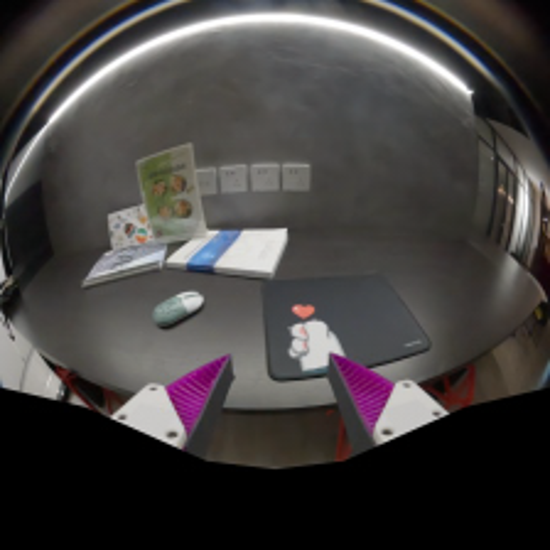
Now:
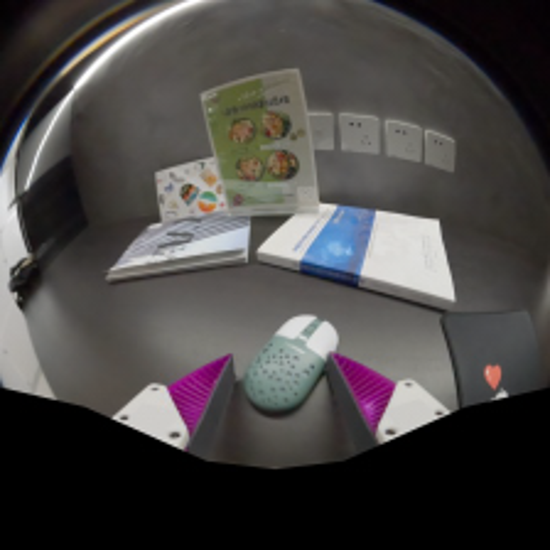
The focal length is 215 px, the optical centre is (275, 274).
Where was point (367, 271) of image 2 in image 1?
[218, 264]
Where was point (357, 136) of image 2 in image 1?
[231, 181]
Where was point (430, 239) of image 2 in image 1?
[274, 242]
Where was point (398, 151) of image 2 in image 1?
[261, 185]
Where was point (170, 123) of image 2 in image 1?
[117, 178]
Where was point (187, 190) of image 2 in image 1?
[129, 227]
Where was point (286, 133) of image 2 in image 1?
[184, 189]
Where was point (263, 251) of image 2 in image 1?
[169, 261]
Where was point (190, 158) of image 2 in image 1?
[130, 204]
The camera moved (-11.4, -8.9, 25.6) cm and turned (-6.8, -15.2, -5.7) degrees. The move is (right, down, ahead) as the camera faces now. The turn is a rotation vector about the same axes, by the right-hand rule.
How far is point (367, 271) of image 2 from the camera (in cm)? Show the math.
In image 1: (218, 264)
Lens distortion: too large to triangulate
Depth by eye ≈ 26.5 cm
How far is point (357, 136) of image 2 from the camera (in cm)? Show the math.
In image 1: (231, 181)
Lens distortion: too large to triangulate
Depth by eye ≈ 36.3 cm
